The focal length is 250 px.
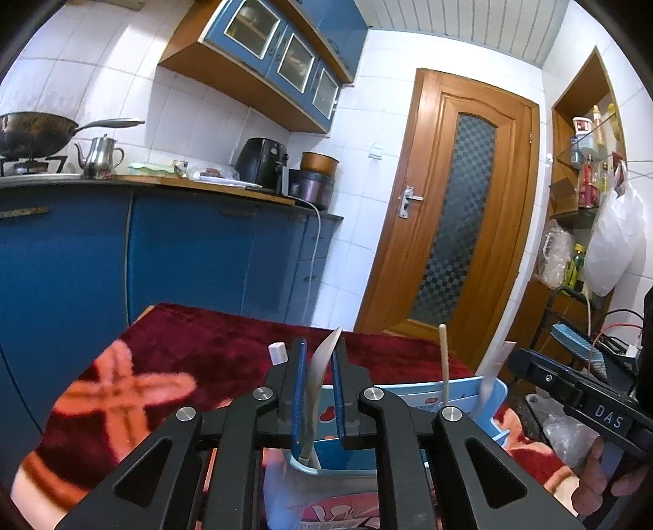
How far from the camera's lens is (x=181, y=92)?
0.758 m

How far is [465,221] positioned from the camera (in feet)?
3.957

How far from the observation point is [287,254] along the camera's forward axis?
1.124m

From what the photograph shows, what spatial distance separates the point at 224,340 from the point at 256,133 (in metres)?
1.375

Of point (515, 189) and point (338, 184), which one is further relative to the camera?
point (338, 184)

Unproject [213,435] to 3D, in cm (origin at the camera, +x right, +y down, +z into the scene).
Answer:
(-3.4, 4.9, 6.3)

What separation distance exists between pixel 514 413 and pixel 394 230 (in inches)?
45.93

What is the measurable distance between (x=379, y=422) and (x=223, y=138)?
139.2cm

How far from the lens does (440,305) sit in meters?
1.333

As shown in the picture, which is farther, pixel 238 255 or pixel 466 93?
pixel 466 93

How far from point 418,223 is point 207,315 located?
3.976 ft

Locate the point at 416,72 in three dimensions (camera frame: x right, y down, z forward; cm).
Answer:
(62.1, -134.5, 113.6)

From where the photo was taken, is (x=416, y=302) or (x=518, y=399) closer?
(x=518, y=399)

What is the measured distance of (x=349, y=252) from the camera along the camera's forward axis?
154.8 centimetres

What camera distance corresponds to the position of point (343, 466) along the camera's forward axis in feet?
0.527

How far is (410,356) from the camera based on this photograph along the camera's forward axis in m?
0.410

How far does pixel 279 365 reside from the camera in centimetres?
10.2

